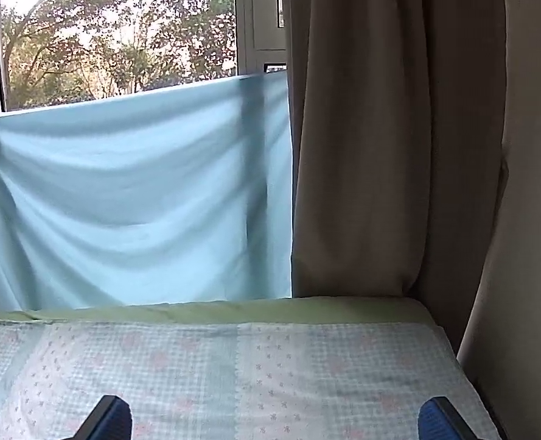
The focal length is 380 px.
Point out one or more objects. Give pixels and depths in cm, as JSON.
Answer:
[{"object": "bed", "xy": [331, 369], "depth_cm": 77.5}]

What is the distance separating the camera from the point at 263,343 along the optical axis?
865 mm

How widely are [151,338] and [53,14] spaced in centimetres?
115.9

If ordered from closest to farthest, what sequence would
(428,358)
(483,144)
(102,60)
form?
(428,358) → (483,144) → (102,60)

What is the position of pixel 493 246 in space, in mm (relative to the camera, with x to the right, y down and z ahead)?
(618, 46, 907)

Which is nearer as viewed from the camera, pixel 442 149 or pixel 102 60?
pixel 442 149

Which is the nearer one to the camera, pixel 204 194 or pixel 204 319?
pixel 204 319

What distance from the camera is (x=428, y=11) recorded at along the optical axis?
783 millimetres

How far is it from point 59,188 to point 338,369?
1.036 meters

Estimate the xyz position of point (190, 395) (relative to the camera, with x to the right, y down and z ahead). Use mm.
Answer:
(-173, 369, 722)

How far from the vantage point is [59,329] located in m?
0.929

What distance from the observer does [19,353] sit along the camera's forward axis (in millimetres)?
835

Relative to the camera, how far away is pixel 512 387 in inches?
29.04

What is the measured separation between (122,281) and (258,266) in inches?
19.36

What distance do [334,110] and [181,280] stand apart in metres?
0.764

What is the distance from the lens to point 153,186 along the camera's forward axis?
1.147 meters

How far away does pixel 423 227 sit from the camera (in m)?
0.961

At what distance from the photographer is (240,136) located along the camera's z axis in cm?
111.4
